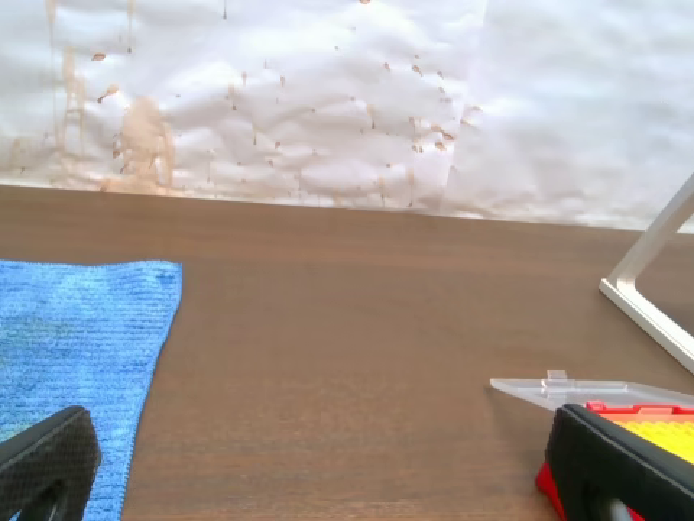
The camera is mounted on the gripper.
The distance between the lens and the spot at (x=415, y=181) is 64.0 cm.
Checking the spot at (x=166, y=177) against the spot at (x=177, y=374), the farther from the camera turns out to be the spot at (x=166, y=177).
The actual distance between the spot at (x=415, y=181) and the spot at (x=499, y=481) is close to 41.9 cm.
